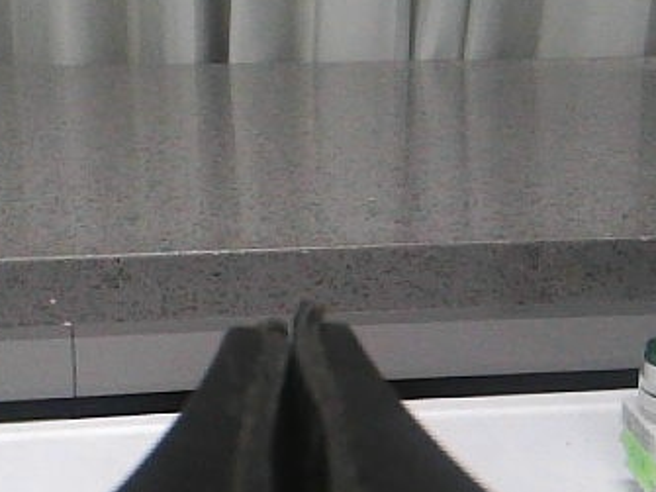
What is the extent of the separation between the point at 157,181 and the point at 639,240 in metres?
0.310

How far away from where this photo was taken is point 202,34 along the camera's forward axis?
3.704 feet

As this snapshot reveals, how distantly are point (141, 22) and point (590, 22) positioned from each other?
21.98 inches

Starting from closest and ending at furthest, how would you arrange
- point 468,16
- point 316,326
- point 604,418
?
point 316,326
point 604,418
point 468,16

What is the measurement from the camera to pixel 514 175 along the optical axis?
662 millimetres

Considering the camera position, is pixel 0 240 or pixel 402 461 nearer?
pixel 402 461

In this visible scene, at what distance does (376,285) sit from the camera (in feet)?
1.754

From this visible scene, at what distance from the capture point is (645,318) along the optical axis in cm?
57.3

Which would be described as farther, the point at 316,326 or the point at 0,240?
the point at 0,240

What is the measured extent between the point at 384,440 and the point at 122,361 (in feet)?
1.530

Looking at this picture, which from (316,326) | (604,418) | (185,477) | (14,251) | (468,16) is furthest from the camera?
(468,16)

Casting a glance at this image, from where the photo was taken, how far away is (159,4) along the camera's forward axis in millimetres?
1119

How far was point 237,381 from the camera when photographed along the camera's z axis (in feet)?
0.352

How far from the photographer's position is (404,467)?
0.086 meters

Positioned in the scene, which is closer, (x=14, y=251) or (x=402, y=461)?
(x=402, y=461)

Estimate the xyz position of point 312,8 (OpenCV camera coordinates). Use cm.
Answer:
(-1.9, -28.7, 114.5)

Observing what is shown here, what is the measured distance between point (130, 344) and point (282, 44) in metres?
0.696

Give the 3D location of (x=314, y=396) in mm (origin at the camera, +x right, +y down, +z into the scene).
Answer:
(-1, 16, 102)

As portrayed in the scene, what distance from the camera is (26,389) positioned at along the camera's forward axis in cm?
54.0

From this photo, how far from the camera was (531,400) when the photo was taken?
0.569 metres

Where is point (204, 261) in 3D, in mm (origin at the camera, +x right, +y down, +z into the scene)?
(-67, 8, 517)

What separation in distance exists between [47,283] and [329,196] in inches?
7.54

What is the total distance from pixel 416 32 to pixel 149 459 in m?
1.123
